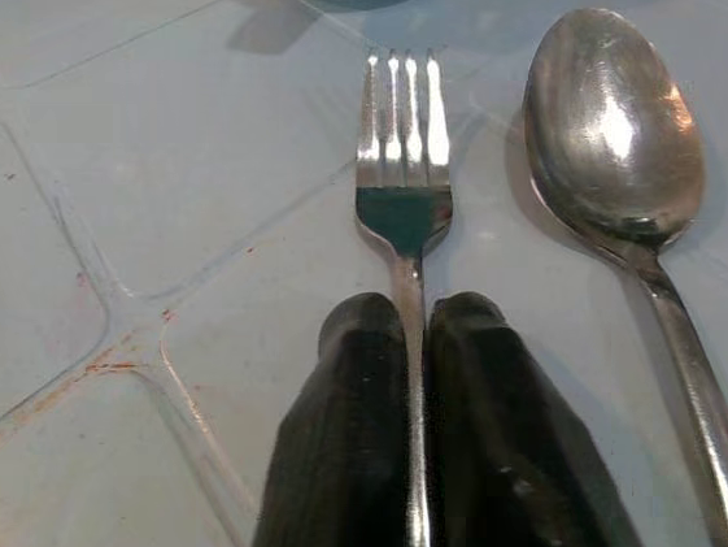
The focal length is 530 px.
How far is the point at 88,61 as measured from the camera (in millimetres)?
176

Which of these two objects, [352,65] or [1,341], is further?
[352,65]

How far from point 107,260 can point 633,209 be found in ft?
0.382

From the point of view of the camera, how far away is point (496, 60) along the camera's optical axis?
16.2 cm

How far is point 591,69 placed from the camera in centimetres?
12.1

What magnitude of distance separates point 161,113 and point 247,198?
0.158 feet

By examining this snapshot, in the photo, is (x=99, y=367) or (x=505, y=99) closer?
(x=99, y=367)

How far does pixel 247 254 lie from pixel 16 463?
5.9 centimetres

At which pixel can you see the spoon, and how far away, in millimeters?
(615, 120), 114 millimeters

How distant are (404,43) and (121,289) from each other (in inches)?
4.62

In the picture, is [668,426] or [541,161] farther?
[541,161]

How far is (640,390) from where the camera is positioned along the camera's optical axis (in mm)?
94

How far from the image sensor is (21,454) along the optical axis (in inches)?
3.69

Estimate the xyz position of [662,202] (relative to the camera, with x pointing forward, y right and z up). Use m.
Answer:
(0.108, 0.062, 0.015)

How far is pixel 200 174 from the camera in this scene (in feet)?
0.449

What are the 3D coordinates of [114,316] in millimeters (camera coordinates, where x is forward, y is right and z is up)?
(111, -53, -9)

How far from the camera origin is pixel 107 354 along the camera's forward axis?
105 mm

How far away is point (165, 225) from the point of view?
0.415 ft

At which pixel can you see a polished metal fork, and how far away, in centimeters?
(404, 170), 13.6 centimeters
